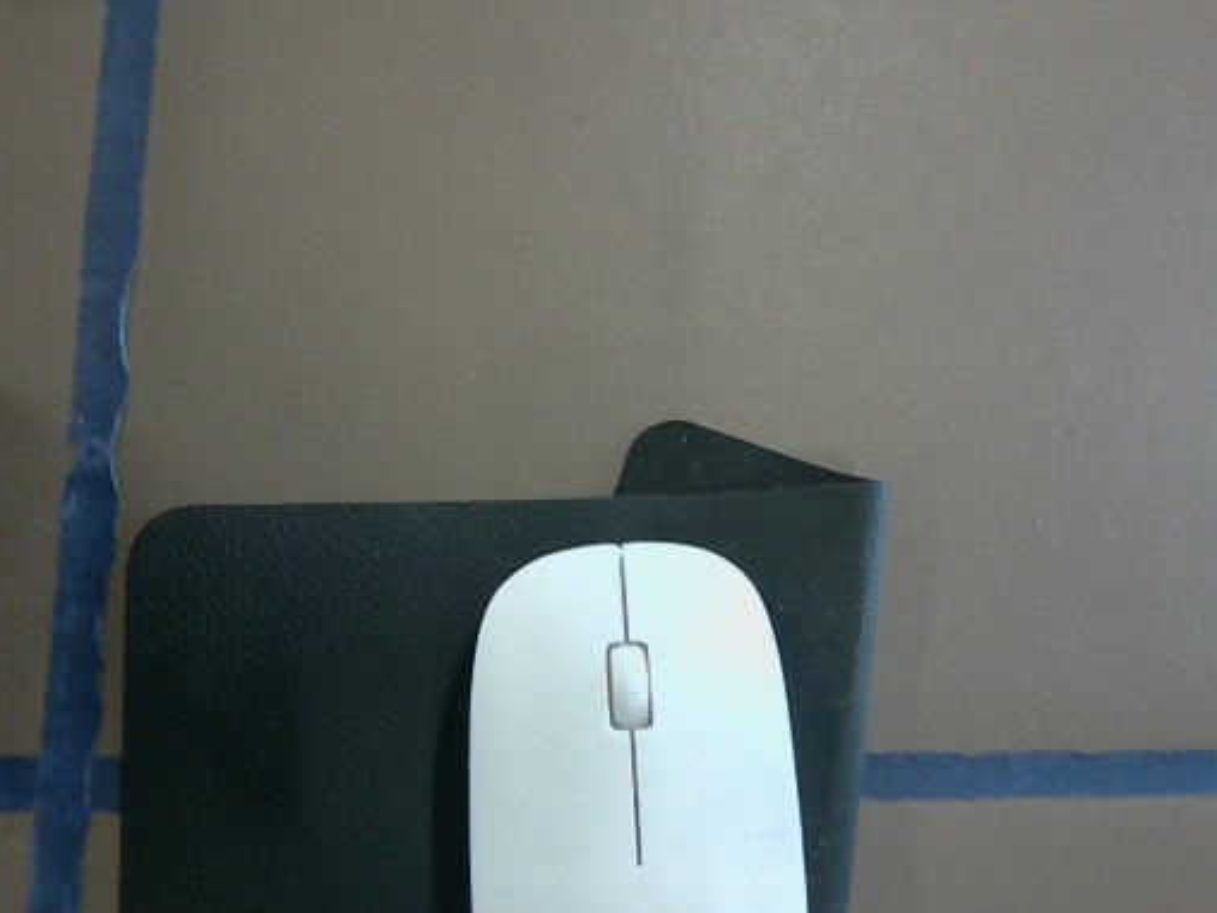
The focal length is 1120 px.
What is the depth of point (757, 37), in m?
0.25
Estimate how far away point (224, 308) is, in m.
0.22
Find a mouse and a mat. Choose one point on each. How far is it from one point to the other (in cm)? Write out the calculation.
Mouse: at (632, 786), depth ≈ 19.7 cm
Mat: at (277, 777), depth ≈ 20.5 cm
Offset in the image plane ≈ 6.6 cm
Depth offset = 20.5 − 19.7 = 0.8 cm
Straight-line distance = √(offset in the image plane² + depth offset²) = √(6.6² + 0.8²) = 6.6 cm
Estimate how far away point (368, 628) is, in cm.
21.2
